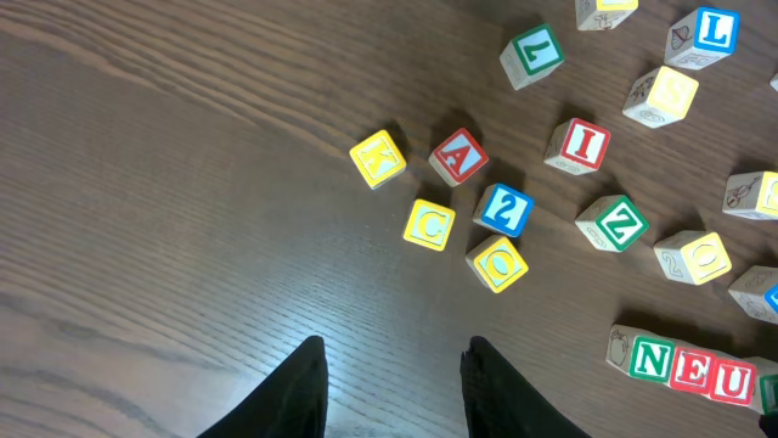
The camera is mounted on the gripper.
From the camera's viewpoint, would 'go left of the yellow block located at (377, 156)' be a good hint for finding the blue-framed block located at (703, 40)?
no
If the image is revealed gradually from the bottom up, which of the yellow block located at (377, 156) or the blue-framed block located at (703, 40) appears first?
the yellow block
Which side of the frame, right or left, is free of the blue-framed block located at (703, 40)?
left
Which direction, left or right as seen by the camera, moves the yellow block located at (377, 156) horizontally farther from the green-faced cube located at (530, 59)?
left
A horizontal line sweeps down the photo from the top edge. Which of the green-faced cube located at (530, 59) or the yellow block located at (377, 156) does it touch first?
the green-faced cube
